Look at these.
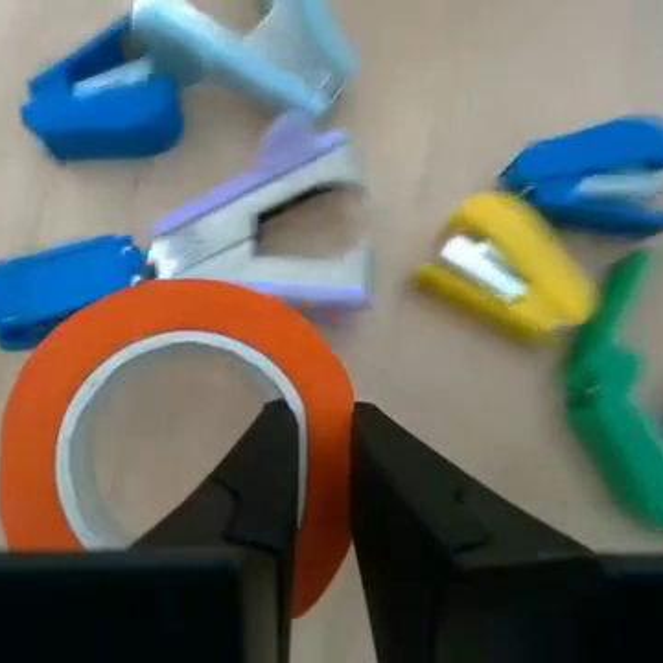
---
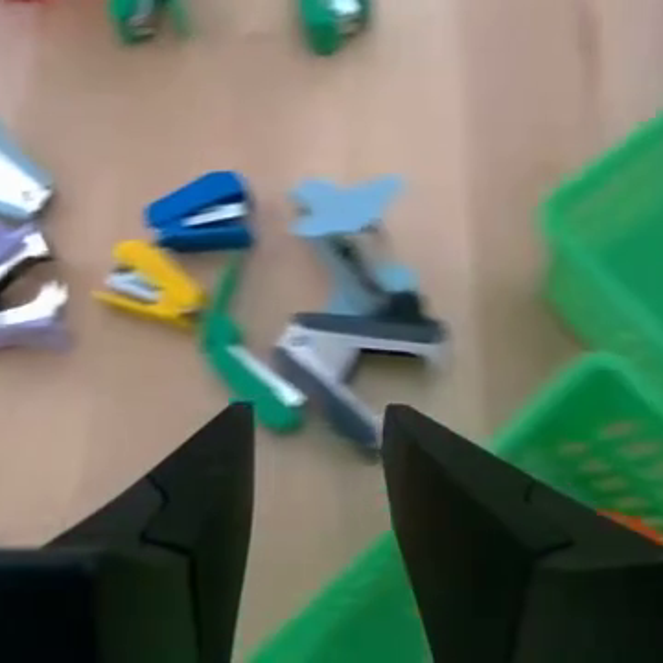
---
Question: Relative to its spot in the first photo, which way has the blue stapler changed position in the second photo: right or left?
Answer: Left.

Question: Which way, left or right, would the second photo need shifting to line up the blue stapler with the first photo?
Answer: Right.

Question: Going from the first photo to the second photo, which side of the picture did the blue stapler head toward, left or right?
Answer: Left.

